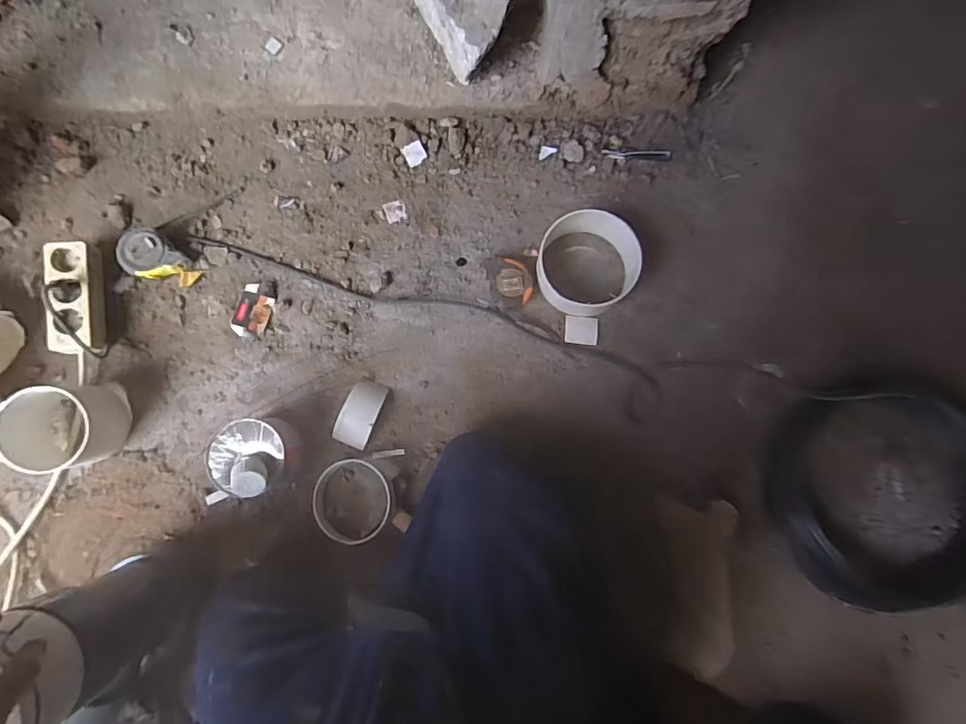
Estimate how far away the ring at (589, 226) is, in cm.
74.8
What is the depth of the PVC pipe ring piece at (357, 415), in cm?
74.9
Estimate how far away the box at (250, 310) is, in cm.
77.6
